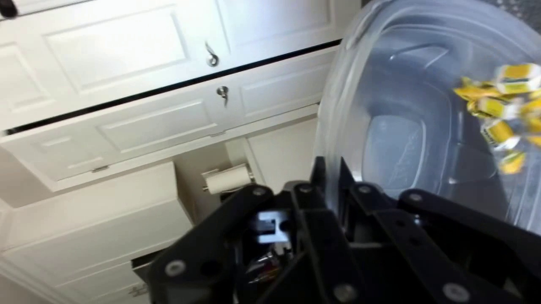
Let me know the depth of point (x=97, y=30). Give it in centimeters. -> 50.9 cm
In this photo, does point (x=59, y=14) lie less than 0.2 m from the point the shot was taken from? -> no
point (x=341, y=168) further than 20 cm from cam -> no
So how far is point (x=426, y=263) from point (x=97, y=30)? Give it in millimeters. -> 587 mm
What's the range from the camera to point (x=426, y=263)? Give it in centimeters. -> 7.9 cm
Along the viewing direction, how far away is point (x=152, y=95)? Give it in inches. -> 26.4 in
